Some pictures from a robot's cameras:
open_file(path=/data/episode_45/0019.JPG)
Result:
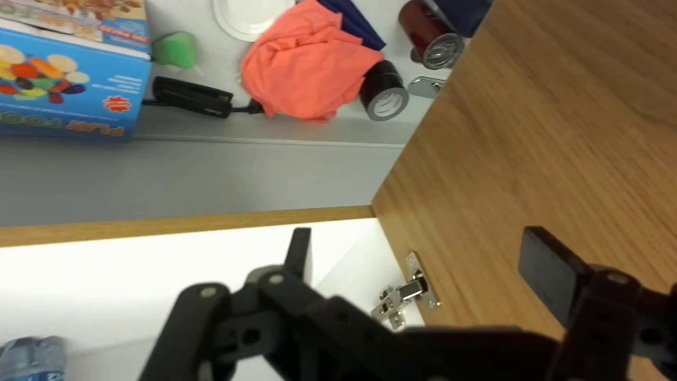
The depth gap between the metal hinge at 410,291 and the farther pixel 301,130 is 57.1 centimetres.
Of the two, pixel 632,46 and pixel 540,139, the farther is pixel 540,139.
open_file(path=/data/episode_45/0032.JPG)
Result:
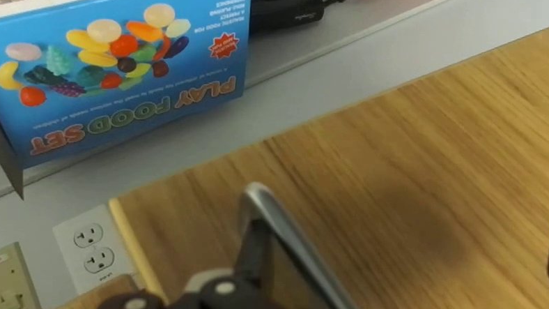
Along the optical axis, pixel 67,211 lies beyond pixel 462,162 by 44.1 centimetres.
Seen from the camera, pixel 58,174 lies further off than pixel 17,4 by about 22.9 centimetres.
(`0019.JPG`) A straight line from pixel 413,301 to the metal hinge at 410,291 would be 1.5 centimetres long.
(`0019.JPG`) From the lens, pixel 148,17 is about 68.1 centimetres away.
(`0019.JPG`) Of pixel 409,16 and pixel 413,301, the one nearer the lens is pixel 413,301.
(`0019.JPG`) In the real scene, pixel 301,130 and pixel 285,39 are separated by 24.3 centimetres, point to point.
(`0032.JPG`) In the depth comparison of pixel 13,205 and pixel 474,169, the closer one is pixel 474,169.
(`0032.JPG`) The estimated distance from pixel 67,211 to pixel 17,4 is 28.5 centimetres.
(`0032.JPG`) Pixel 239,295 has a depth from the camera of 11.2 centimetres.
